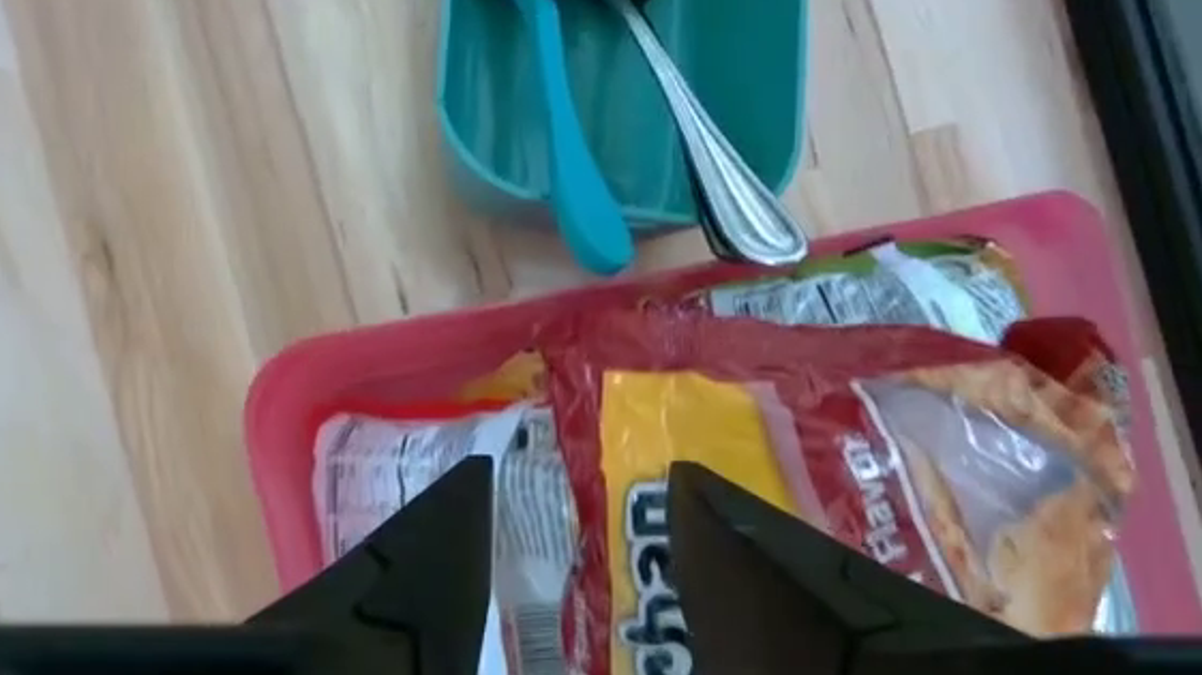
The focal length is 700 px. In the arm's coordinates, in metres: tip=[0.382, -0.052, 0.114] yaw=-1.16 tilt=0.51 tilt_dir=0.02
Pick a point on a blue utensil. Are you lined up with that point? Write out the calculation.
Blue utensil: at (575, 178)
Where the gripper would land: (546, 480)
Offset right in the picture ≈ 0.015 m
Offset up in the picture ≈ 0.073 m
Picture right, in the arm's axes = (cos(yaw), sin(yaw)) = (cos(-1.16), sin(-1.16)) = (0.399, -0.917)
Picture up, in the arm's axes = (-sin(yaw), cos(yaw)) = (0.917, 0.399)
Move = offset right × picture right + offset up × picture up = 0.015 × (0.399, -0.917) + 0.073 × (0.917, 0.399) = (0.073, 0.015) m
Target = tip + move = (0.382, -0.052) + (0.073, 0.015) = (0.455, -0.037) m
Length of the move = √(0.073² + 0.015²) = 0.075 m
Lined up (within 0.02 m)? 0.075 ≥ 0.02, so no
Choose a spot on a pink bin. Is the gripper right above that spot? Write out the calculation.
Pink bin: at (290, 418)
Where the gripper would land: (546, 480)
Offset right in the picture ≈ -0.052 m
Offset up in the picture ≈ 0.013 m
Picture right, in the arm's axes = (cos(yaw), sin(yaw)) = (cos(-1.16), sin(-1.16)) = (0.399, -0.917)
Picture up, in the arm's axes = (-sin(yaw), cos(yaw)) = (0.917, 0.399)
Move = offset right × picture right + offset up × picture up = -0.052 × (0.399, -0.917) + 0.013 × (0.917, 0.399) = (-0.009, 0.053) m
Target = tip + move = (0.382, -0.052) + (-0.009, 0.053) = (0.373, 0.001) m
Length of the move = √((-0.009)² + 0.053²) = 0.054 m
Lined up (within 0.02 m)? 0.054 ≥ 0.02, so no
